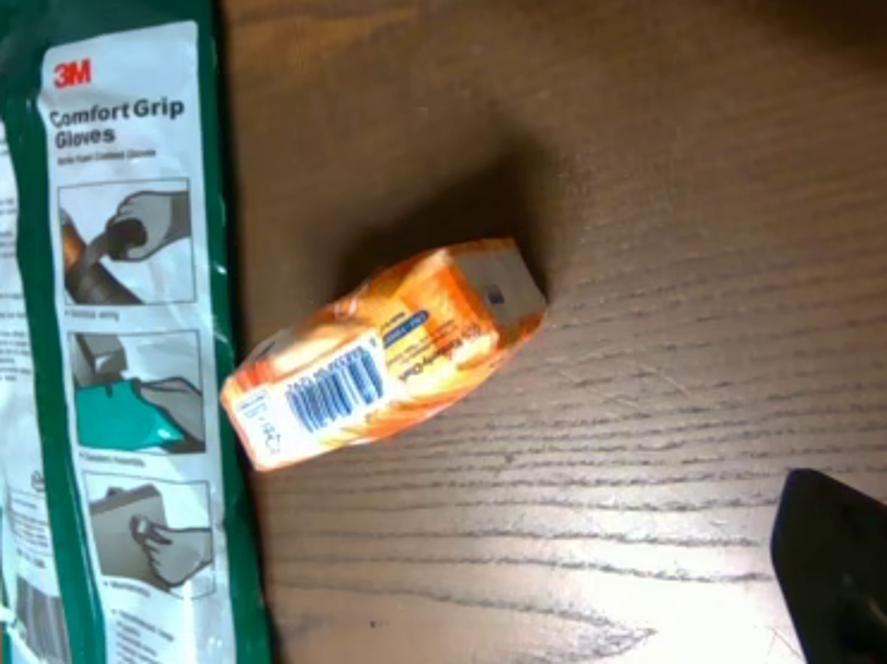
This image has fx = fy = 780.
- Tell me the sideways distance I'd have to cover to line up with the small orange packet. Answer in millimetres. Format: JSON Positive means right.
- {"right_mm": -2}
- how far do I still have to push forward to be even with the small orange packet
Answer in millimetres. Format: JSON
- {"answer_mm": 80}
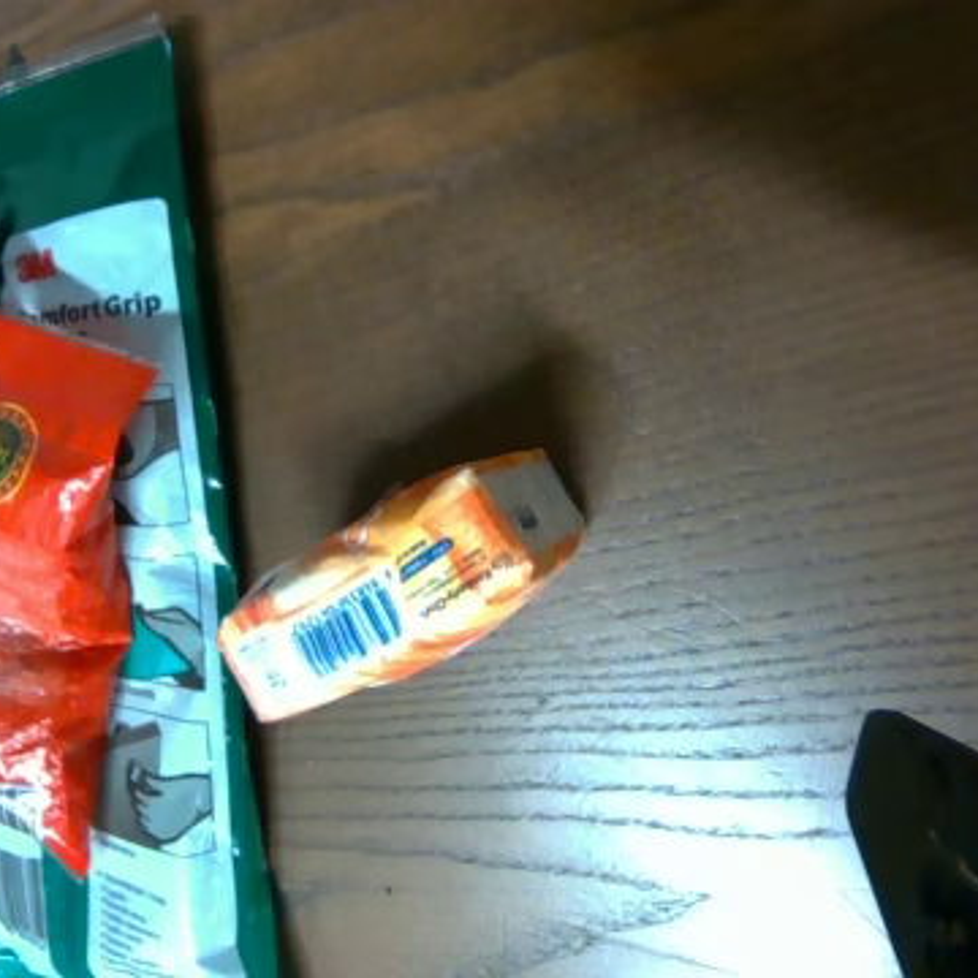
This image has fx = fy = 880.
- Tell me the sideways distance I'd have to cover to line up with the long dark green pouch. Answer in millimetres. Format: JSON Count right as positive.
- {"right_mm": -105}
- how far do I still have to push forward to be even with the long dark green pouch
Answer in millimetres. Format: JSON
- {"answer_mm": 195}
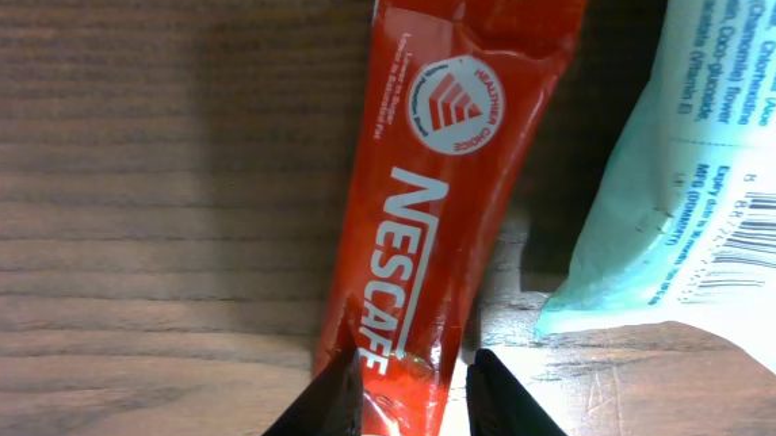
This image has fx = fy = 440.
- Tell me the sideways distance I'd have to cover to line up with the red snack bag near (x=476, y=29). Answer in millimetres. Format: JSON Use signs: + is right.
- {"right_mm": 11}
